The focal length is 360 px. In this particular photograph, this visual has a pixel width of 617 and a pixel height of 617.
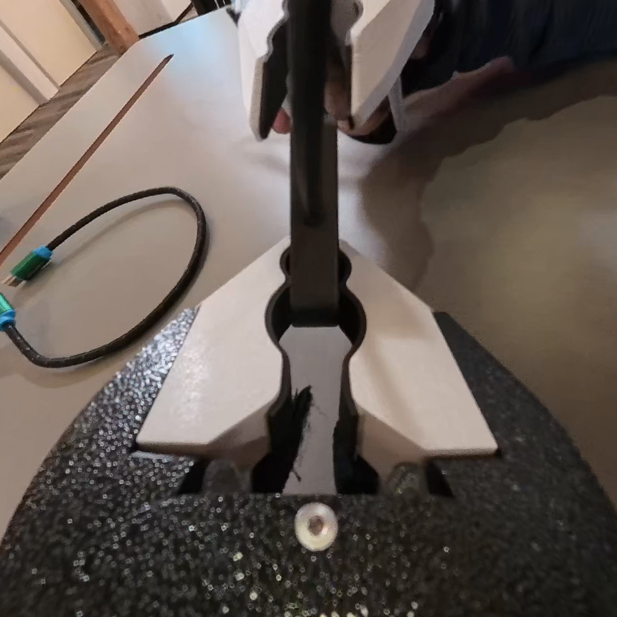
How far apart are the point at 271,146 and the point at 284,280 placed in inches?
9.17

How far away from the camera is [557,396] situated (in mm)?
136

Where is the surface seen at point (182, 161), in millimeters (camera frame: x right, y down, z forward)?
(-124, -146, 339)

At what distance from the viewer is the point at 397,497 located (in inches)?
2.29

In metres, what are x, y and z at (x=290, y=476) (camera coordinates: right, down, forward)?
(-0.008, 0.068, 0.156)

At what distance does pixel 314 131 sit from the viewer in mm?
78

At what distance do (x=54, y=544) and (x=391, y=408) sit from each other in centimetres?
5.7

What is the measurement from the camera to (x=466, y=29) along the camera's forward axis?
0.20 m

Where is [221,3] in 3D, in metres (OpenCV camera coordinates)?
(-0.420, -1.469, 1.587)

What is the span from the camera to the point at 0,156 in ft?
10.09

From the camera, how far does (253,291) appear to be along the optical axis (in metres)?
0.10

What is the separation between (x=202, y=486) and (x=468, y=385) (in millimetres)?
55

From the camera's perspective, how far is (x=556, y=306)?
153 mm

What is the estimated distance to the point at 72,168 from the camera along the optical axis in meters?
0.43

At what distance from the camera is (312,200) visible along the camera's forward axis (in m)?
0.09
